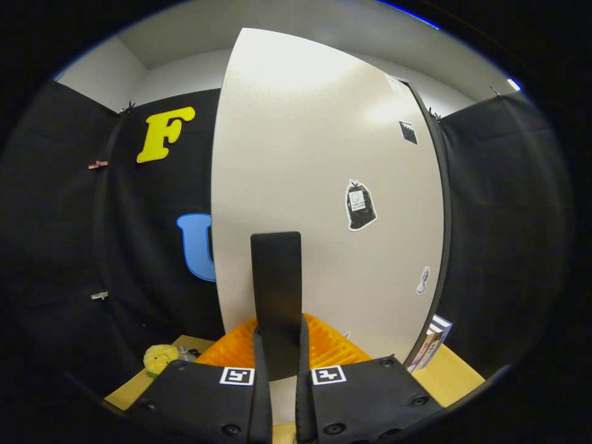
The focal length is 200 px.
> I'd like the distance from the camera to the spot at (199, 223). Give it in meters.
About 0.60 m.
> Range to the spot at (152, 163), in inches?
About 24 in.
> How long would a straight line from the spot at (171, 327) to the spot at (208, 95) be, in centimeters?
About 116 cm.
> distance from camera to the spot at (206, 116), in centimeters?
About 63 cm.
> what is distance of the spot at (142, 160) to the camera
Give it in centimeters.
About 59 cm.
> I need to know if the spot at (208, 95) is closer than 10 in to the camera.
No.
